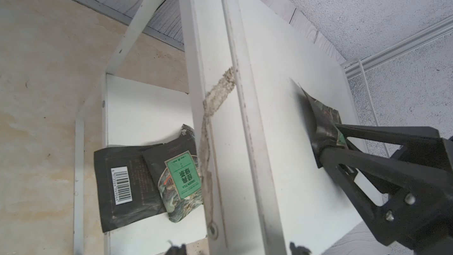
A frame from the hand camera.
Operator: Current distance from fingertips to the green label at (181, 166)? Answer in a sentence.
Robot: The green label at (181, 166) sits 18.6 centimeters from the gripper's fingertips.
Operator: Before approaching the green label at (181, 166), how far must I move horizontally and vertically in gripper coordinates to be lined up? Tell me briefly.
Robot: Go 6.1 centimeters to the left and 7.2 centimeters down.
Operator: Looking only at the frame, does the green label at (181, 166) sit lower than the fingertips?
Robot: No.
